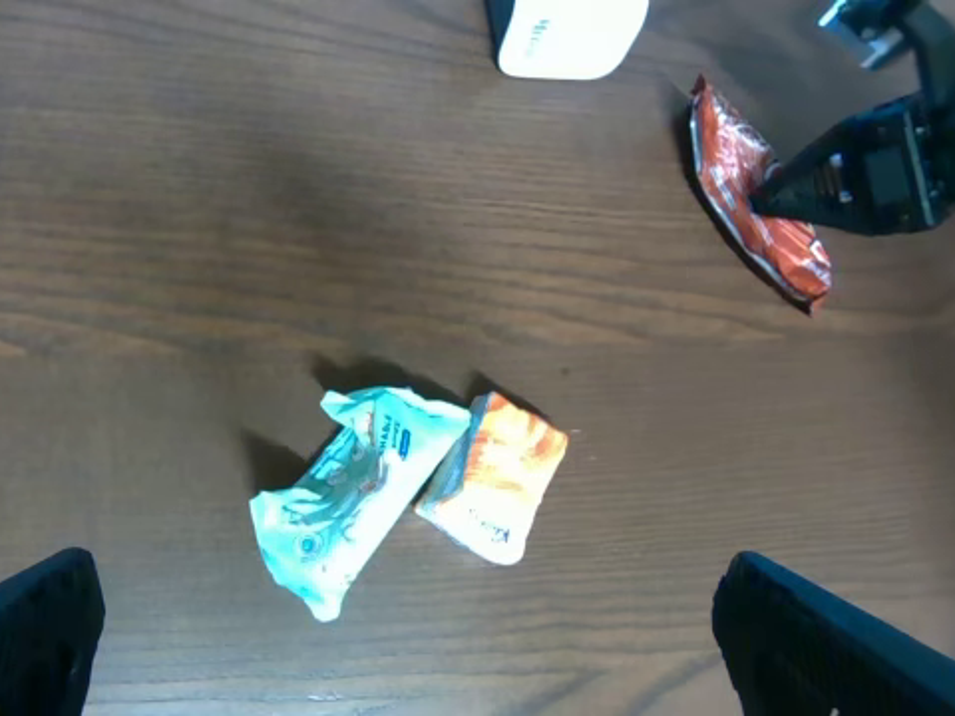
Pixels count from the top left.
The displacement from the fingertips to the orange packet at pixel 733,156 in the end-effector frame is 215 millimeters right, 6 millimeters up and 370 millimeters forward.
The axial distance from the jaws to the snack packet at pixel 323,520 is 163 millimeters.
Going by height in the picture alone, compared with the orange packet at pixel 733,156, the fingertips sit lower.
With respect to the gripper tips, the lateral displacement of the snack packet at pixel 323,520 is 38 millimeters left.
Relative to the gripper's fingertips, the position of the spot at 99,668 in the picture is lower.
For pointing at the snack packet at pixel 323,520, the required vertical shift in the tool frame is down.
